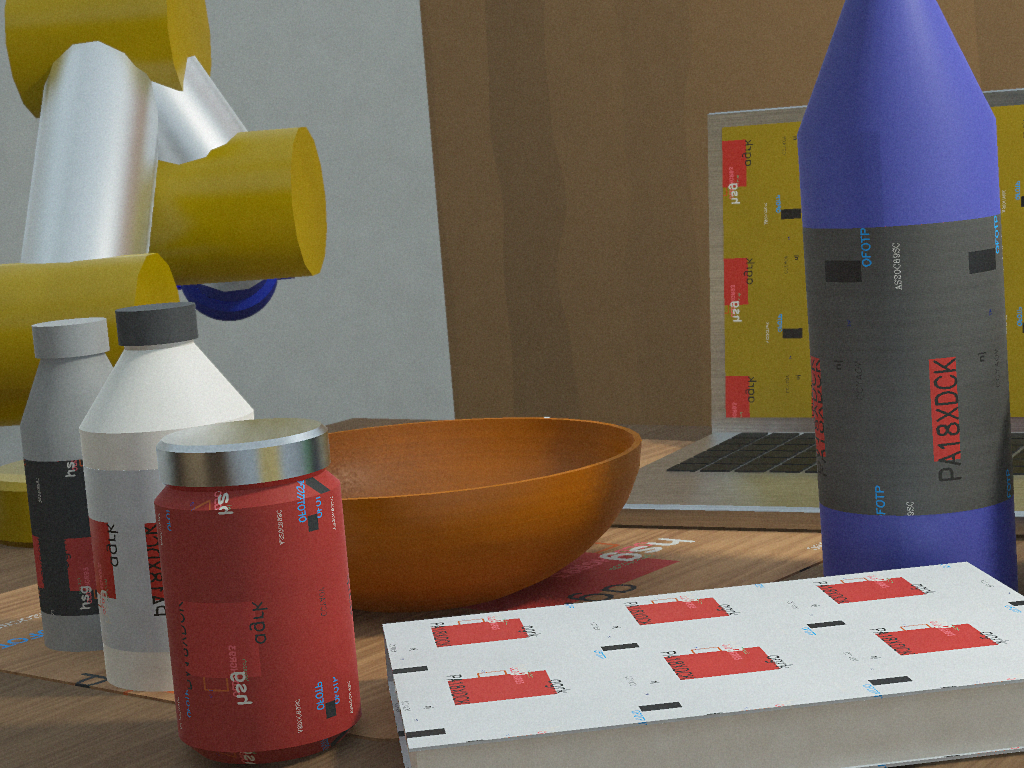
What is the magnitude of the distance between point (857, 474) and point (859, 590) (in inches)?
2.47

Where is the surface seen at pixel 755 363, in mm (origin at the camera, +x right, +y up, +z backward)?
(140, 12, -1130)

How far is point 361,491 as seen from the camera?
0.935 m

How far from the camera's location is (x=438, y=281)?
147.19 inches

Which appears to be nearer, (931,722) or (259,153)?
(931,722)

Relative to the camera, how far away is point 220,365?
351.0 centimetres

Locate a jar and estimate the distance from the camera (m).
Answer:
(256, 590), 0.624 m

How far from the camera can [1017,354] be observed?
1061 millimetres

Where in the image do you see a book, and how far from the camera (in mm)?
[722, 677], 613 mm

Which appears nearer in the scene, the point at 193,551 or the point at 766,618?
the point at 193,551

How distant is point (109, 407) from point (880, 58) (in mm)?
315

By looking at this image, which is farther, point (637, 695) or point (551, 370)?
point (551, 370)

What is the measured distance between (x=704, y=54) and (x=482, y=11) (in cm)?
19.0

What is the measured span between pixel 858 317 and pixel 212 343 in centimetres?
283.3

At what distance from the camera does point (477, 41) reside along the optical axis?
1468 mm

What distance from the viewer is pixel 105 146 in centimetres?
108.4

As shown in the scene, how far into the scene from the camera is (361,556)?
77.2 cm

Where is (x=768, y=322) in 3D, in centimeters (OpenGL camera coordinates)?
(14.7, 3.5, -112.6)

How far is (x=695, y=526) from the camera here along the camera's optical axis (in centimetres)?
93.6
